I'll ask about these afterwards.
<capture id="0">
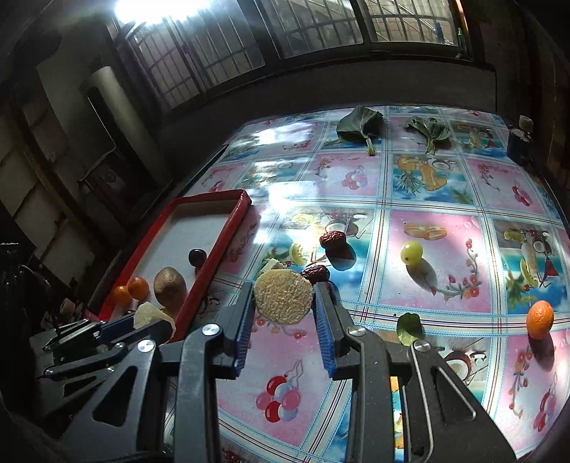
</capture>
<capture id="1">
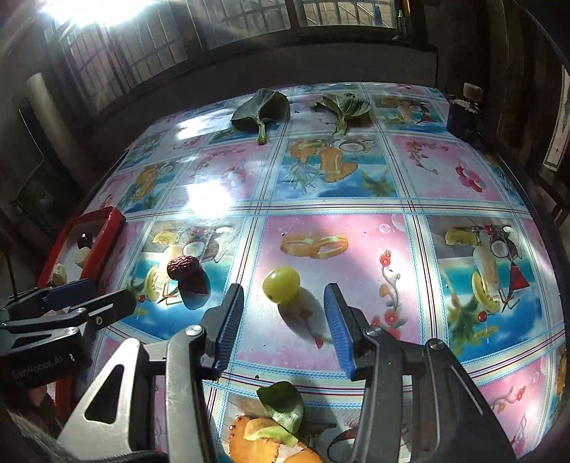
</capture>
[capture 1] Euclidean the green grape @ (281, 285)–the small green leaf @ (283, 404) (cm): 8
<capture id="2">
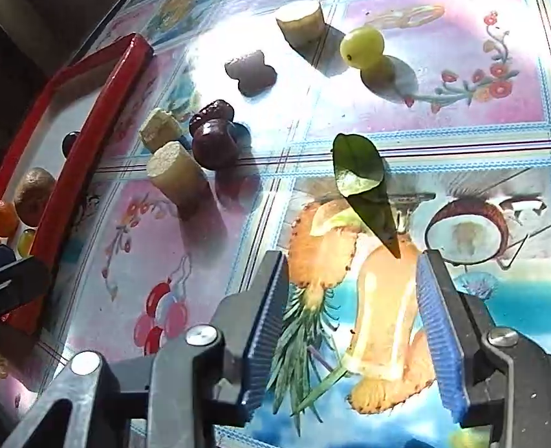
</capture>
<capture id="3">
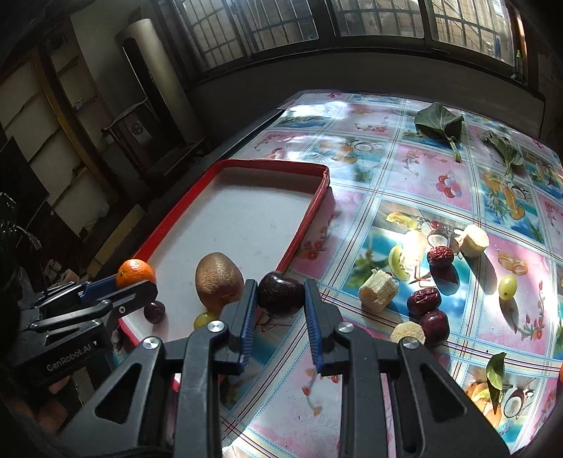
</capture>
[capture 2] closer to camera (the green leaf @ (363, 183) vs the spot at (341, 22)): green leaf @ (363, 183)
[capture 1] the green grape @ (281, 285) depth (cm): 14
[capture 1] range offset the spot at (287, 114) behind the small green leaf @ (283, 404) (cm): 24
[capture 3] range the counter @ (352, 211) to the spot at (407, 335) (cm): 16
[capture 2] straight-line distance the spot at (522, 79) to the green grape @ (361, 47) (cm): 9
